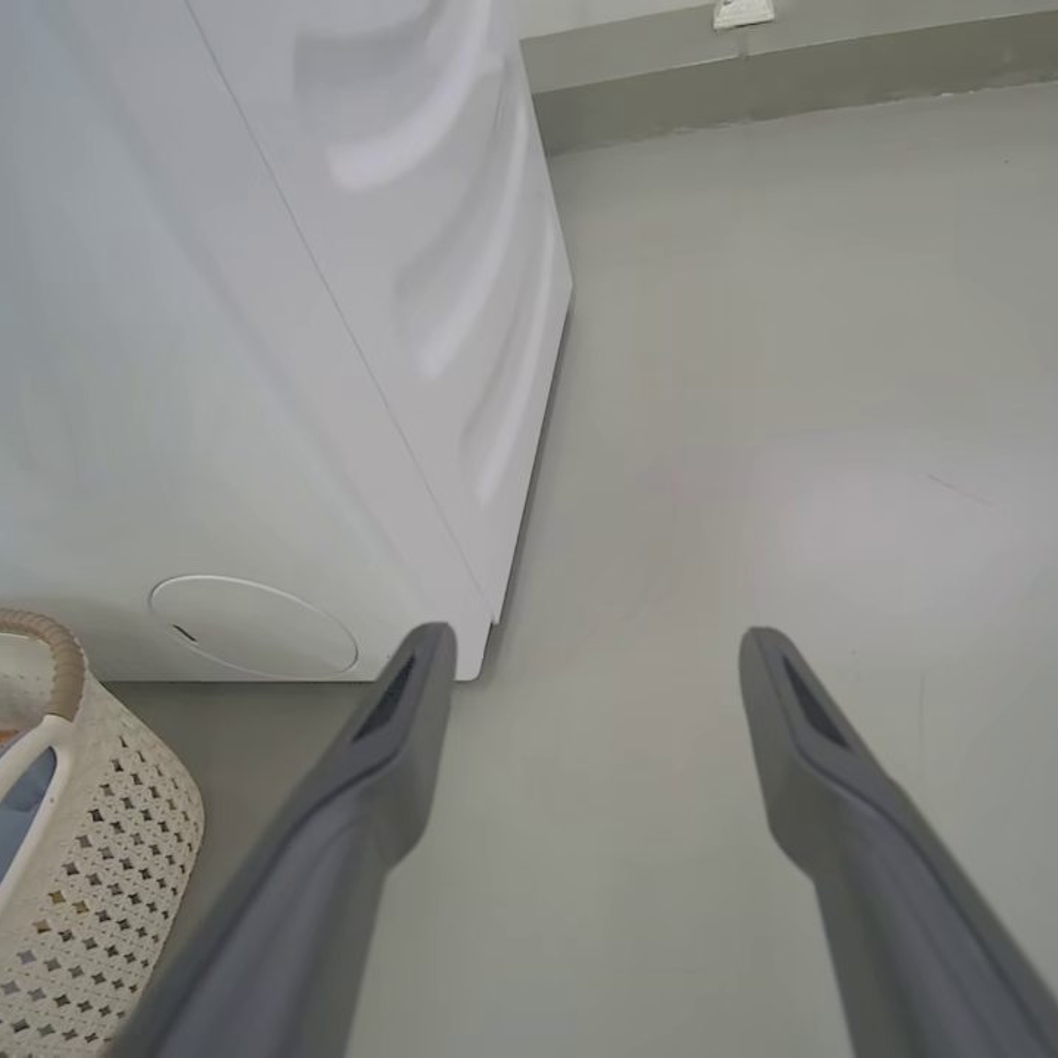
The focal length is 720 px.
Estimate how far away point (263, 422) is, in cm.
20.9
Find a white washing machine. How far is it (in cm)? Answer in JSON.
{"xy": [124, 325], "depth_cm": 18.6}
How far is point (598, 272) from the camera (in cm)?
52.1
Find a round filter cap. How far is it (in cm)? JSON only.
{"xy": [253, 623], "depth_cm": 30.8}
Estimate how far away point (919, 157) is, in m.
0.523
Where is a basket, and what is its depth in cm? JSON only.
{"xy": [106, 869], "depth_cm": 26.5}
